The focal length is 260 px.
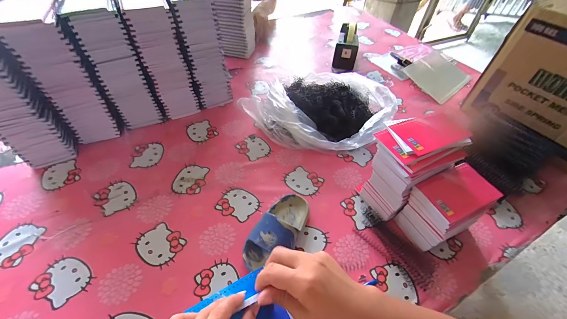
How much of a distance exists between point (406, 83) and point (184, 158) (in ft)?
2.50

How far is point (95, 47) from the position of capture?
1.693 feet

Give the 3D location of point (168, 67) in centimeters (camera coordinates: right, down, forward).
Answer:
(-27.5, -22.0, 61.1)

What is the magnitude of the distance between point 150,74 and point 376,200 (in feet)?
1.93

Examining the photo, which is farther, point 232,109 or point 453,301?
point 232,109

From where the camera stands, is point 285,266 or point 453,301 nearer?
point 285,266

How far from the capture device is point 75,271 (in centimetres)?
44.6

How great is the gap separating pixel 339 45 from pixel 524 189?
66.4 cm

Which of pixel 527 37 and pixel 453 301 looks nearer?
pixel 453 301

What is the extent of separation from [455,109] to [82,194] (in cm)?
101.8

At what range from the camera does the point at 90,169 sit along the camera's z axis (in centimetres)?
58.8

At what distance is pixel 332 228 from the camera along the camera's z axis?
51.8 cm

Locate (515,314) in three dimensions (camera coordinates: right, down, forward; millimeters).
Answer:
(1084, 726, 1194)

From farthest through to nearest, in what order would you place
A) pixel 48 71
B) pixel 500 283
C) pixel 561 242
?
pixel 561 242 → pixel 500 283 → pixel 48 71

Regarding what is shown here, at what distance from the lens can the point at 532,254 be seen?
1392mm

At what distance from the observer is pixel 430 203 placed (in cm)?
42.9

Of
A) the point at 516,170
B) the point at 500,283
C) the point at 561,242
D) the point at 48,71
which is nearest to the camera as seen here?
the point at 48,71

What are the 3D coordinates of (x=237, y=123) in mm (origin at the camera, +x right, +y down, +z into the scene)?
(-130, -101, 719)

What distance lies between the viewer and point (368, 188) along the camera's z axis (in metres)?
0.54

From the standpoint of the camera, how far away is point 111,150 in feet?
2.06

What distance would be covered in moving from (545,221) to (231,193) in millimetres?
673

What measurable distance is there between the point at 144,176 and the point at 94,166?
0.12 meters

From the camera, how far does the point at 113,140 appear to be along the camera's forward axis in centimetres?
64.5
